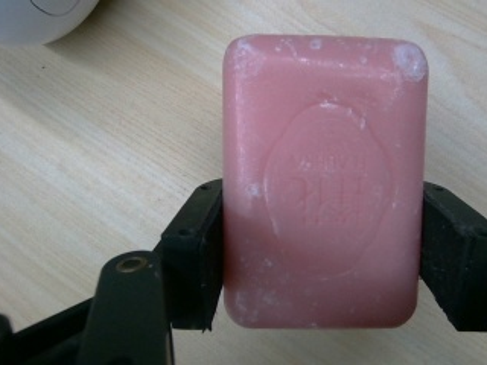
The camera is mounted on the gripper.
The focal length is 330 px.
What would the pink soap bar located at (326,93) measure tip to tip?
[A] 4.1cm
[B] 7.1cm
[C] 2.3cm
[B]
